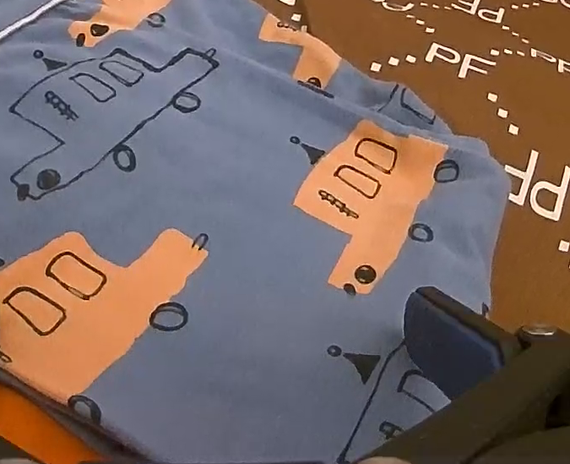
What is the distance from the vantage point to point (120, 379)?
14.9cm

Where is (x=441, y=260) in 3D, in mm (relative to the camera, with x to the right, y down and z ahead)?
(51, 10, 204)

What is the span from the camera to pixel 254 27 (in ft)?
0.926

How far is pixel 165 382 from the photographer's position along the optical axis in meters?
0.152

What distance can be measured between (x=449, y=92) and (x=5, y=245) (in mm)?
199

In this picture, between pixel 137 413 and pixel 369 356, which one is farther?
pixel 369 356

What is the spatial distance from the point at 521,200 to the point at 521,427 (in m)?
0.201

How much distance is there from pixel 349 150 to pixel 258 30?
0.083 meters

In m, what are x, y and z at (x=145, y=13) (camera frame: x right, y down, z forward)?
(-0.063, -0.100, 0.273)

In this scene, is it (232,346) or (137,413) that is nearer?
(137,413)

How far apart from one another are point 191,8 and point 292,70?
0.059 m

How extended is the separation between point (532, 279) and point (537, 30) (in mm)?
196

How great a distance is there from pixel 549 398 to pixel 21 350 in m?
0.119

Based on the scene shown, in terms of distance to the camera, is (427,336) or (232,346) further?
(232,346)

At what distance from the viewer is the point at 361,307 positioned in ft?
0.595

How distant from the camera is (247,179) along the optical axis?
0.212 m

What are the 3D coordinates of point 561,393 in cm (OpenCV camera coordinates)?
(4.2, 2.5, 8.6)

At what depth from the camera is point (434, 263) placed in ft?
0.663

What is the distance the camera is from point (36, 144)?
0.185 metres

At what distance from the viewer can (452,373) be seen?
11.8 centimetres

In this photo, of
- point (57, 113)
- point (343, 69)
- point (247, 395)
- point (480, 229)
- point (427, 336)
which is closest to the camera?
point (427, 336)

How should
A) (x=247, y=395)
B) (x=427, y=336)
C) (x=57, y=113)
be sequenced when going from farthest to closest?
(x=57, y=113) → (x=247, y=395) → (x=427, y=336)

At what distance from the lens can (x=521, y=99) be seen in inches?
11.10
